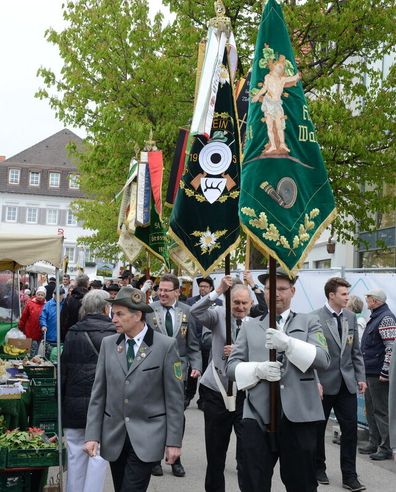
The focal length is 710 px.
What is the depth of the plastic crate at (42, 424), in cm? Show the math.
Endpoints: (30, 423), (57, 424)
Actual span ≈ 32.2 cm
Apparent span = √((57 - 30)² + (424 - 423)²) = 27 px
Depth = focal length × actual span / apparent span = 710 × 32.2 / 27 = 846.7 cm
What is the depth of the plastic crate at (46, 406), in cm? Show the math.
Endpoints: (32, 406), (57, 406)
Actual span ≈ 29.4 cm
Apparent span = 57 - 32 = 25 px
Depth = focal length × actual span / apparent span = 710 × 29.4 / 25 = 835.0 cm
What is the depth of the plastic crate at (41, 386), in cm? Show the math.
Endpoints: (30, 387), (56, 387)
Actual span ≈ 31.5 cm
Apparent span = 56 - 30 = 26 px
Depth = focal length × actual span / apparent span = 710 × 31.5 / 26 = 860.2 cm
